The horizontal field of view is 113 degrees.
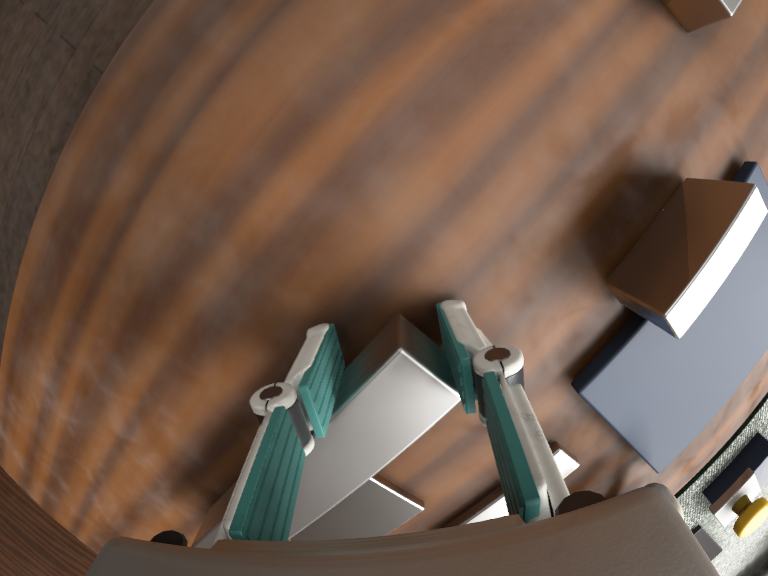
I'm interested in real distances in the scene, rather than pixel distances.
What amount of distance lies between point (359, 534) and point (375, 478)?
5.5 centimetres

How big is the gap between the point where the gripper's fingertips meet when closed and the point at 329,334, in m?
0.029

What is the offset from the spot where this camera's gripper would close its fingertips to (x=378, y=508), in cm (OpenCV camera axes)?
(-0.6, 10.7, 4.2)

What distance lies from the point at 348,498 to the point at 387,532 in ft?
0.135

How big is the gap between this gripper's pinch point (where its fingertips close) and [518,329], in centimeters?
6.8

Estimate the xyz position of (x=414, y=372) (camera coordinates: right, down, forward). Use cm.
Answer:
(1.2, 3.3, 14.7)

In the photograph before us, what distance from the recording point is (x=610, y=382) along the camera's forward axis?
18.0 cm

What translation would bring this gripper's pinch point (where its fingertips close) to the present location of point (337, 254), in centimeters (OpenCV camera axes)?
(-2.4, -4.4, 0.8)

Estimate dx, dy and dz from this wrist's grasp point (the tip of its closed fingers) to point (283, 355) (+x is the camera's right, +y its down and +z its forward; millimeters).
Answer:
(-54, 6, 22)

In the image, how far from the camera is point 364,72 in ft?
0.508

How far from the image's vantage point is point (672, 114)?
15.3 cm

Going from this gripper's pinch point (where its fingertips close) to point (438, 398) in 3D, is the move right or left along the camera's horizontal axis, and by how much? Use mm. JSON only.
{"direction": "right", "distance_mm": 20}

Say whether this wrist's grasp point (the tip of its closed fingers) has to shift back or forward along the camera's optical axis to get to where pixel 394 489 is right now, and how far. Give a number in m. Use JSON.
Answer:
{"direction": "forward", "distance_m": 0.039}

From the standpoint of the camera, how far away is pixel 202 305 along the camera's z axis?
0.610ft

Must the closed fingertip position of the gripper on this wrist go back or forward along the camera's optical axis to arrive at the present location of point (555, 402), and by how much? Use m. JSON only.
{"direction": "forward", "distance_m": 0.029}

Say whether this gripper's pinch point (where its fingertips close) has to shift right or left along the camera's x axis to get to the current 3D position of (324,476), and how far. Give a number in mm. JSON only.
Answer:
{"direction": "left", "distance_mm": 30}

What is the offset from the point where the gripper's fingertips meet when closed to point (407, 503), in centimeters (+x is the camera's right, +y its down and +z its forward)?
(1.2, 10.2, 4.0)

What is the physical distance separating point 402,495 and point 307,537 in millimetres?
78

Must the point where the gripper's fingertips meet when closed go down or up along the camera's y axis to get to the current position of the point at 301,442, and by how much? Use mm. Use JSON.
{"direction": "down", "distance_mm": 26}

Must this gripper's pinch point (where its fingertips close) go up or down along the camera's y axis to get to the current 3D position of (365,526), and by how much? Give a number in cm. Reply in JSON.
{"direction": "down", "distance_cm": 12.5}
